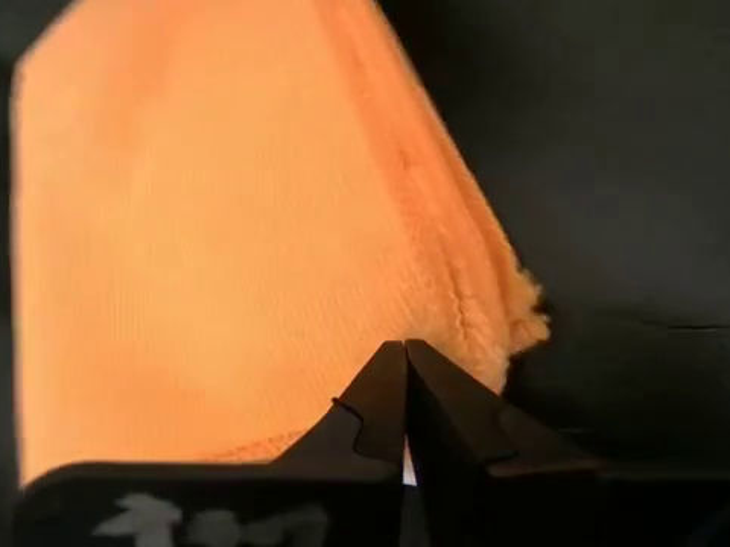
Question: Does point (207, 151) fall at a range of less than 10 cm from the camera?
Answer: no

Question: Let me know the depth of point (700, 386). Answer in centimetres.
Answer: 9.4

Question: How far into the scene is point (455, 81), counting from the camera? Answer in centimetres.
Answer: 13.0

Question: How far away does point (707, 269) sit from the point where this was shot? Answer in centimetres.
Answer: 9.7

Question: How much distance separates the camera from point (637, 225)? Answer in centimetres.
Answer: 10.4

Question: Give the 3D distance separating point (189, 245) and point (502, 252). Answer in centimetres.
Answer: 9.3

